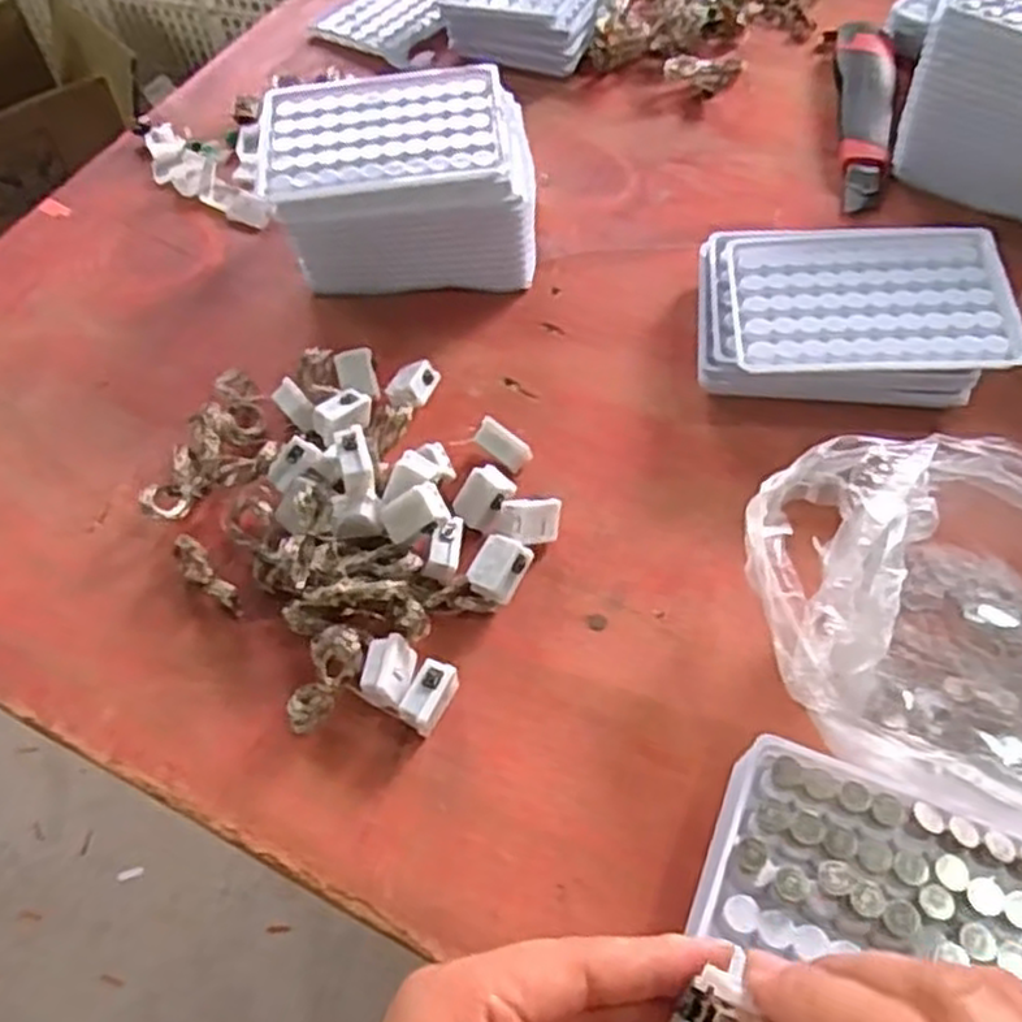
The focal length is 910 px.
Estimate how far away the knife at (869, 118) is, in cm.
56.4
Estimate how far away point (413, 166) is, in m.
0.47
